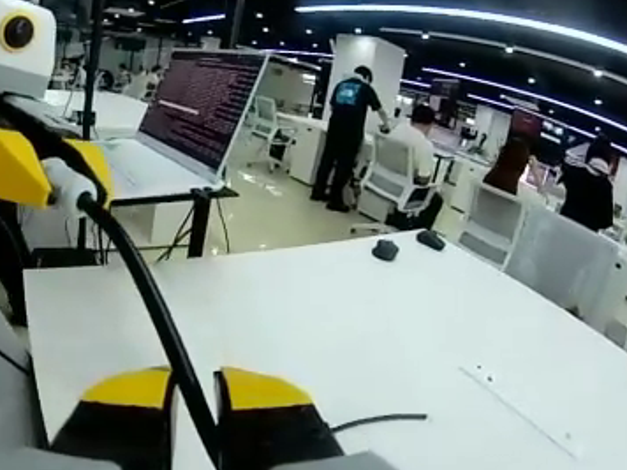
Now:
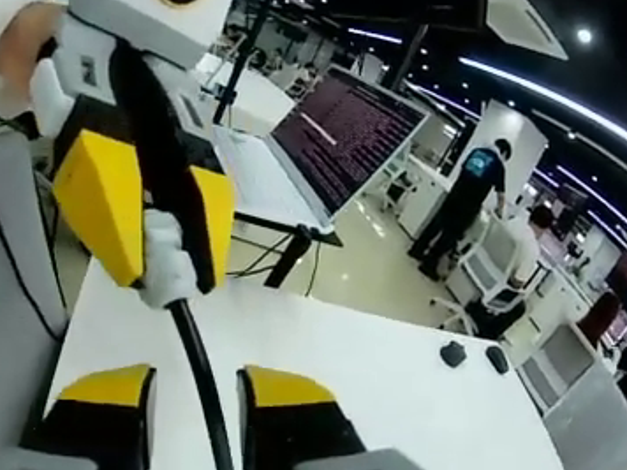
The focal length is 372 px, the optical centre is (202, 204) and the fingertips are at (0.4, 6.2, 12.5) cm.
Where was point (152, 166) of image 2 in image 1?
[36, 140]
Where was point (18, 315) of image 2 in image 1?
out of view
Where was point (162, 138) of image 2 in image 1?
[37, 130]
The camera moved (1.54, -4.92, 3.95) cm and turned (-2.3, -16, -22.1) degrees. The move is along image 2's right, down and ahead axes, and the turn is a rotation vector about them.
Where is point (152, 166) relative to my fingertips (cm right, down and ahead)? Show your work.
Same point in image 1: (36, 140)
Lens distortion: too large to triangulate
Estimated depth ≈ 15.3 cm
Right of the camera = (x - centre x) * depth / focal length = (152 - 202) * 15.3 / 372 = -2.1 cm
Down from the camera = (y - centre y) * depth / focal length = (166 - 204) * 15.3 / 372 = -1.6 cm
Offset = (right, down, depth) - fingertips = (-2.1, -1.6, 15.3) - (0.4, 6.2, 12.5) = (-2.5, -7.8, 2.8) cm
Is that point where the fingertips would close? no
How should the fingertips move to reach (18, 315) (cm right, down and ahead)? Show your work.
Same point in image 1: out of view, so can't triangulate
Estimated depth ≈ 31.3 cm
Right of the camera ≈ -17.6 cm
Down from the camera ≈ 10.7 cm
Offset = (right, down, depth) - fingertips = (-17.6, 10.7, 31.3) - (0.4, 6.2, 12.5) = (-18.0, 4.5, 18.8) cm
Is that point where the fingertips would close? no
